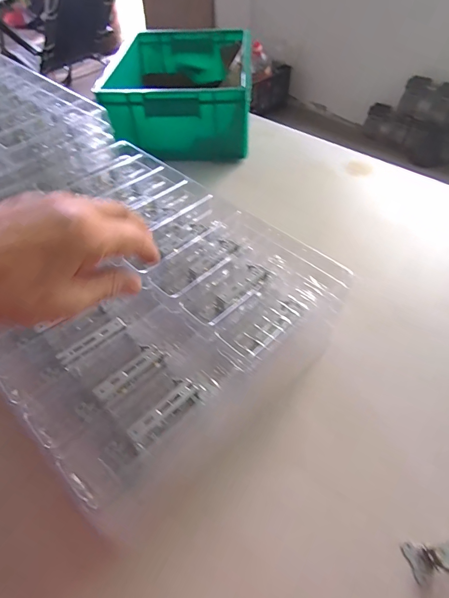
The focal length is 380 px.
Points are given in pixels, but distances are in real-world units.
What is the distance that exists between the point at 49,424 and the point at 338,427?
0.315m

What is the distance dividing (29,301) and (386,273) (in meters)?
0.557

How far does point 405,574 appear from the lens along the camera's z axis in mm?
342

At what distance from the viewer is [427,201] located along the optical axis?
0.755 meters

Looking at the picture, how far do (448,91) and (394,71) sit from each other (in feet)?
1.130

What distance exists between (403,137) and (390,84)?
319 millimetres

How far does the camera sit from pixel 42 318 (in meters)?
0.231

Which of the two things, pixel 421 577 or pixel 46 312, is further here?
pixel 421 577

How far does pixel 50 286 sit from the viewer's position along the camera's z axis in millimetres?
219

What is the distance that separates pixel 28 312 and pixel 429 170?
272.5 centimetres

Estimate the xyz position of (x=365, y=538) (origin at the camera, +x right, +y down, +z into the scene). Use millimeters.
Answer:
(138, 234, 368)

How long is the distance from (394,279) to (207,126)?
0.484 meters

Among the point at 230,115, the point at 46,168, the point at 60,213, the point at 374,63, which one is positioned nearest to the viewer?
the point at 60,213

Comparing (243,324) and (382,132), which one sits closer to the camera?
(243,324)

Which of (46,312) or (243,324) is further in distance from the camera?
(243,324)

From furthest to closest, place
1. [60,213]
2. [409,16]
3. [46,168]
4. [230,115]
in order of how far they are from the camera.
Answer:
[409,16]
[230,115]
[46,168]
[60,213]

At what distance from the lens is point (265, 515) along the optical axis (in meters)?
0.398

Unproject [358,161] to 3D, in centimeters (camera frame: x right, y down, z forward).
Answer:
(29.6, -30.2, 83.0)

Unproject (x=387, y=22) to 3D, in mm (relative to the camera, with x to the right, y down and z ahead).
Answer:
(931, -1579, 2154)

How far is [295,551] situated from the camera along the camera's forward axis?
38.0 cm

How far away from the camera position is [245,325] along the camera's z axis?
401mm

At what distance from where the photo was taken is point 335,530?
0.380 meters

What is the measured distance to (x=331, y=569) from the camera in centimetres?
36.4
